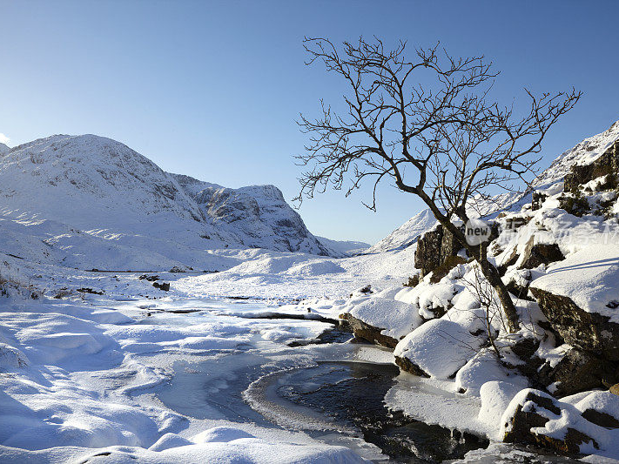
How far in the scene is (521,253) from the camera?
829 centimetres

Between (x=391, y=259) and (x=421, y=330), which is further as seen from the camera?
(x=391, y=259)

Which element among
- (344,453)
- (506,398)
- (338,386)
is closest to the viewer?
(344,453)

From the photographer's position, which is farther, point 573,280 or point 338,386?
point 338,386

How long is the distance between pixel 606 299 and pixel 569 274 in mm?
823

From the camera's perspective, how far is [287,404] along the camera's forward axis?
6.04 meters

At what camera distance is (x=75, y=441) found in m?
3.22

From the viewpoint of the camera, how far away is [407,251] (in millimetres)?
43792

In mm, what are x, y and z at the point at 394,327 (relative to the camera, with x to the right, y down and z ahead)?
(2325, 2611, 9604)

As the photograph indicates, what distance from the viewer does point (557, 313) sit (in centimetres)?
561

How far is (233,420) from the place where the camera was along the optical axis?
5.22m

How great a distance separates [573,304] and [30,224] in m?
55.1

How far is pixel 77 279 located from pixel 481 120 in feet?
80.9

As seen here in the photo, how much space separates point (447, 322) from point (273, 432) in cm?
457

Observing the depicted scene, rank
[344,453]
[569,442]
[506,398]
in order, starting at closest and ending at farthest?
[344,453], [569,442], [506,398]

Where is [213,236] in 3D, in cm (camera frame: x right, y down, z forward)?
(-1862, 89, 6878)

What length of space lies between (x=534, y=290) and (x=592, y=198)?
3.30m

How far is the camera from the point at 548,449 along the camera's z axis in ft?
14.2

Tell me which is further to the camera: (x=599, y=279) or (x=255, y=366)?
(x=255, y=366)

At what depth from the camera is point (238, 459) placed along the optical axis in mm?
2972

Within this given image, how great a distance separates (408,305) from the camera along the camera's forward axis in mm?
9947

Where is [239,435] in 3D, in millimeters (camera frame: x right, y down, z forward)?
(-799, 2344, 4058)

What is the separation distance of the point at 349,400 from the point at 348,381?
3.41 feet
